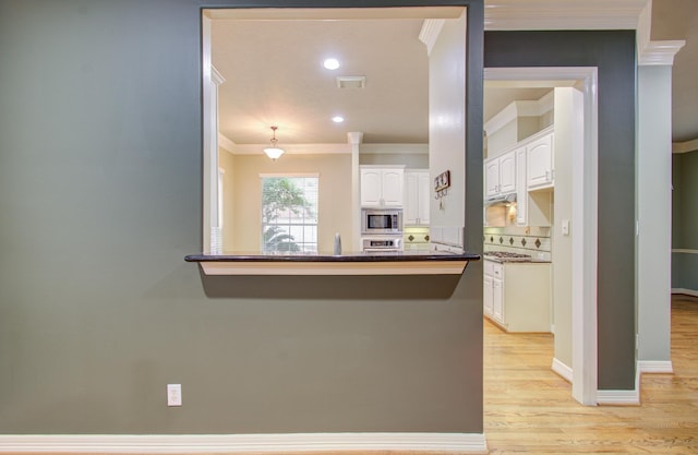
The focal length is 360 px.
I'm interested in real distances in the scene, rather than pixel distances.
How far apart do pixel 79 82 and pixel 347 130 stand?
4.27 metres

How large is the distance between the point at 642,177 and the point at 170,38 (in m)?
3.57

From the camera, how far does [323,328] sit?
1.88 m

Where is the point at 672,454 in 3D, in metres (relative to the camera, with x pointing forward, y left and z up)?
(1.90, -1.73, -1.21)

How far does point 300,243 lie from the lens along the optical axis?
7.02 meters

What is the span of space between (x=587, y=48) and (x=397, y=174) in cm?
396

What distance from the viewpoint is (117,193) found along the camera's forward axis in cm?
187

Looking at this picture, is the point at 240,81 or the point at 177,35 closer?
the point at 177,35

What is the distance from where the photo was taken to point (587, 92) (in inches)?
93.5

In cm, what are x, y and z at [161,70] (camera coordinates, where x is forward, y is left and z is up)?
(186, 98, 82)

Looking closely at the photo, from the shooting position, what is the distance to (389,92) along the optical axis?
409 cm

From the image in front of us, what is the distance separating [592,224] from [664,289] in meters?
1.27

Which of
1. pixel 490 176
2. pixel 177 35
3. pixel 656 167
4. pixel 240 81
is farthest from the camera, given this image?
pixel 490 176

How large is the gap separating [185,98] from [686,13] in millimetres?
3377

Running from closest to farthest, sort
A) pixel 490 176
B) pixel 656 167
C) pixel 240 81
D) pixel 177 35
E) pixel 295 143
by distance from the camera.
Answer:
pixel 177 35 → pixel 656 167 → pixel 240 81 → pixel 490 176 → pixel 295 143

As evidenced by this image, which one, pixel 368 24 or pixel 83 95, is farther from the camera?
pixel 368 24

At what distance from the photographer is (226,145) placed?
6477 mm

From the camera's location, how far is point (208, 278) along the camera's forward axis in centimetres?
186

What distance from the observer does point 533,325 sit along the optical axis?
4.04 meters

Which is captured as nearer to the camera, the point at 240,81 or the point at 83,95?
the point at 83,95

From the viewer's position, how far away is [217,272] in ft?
5.95

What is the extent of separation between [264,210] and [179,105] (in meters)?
5.19

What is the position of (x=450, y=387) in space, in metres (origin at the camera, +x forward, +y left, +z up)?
(1.87, -0.54, -0.84)
